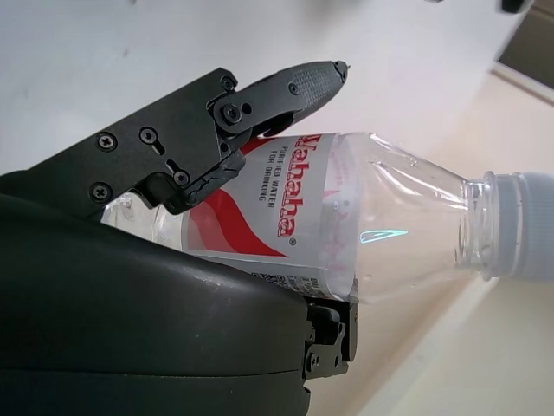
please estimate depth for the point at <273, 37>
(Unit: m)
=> ~0.23 m
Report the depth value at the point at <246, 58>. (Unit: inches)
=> ~9 in
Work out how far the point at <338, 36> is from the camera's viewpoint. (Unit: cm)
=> ~28 cm
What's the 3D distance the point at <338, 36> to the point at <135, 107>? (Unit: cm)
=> ~17 cm
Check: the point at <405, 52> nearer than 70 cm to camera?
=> Yes
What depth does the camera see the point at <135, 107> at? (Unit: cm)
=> ~20 cm
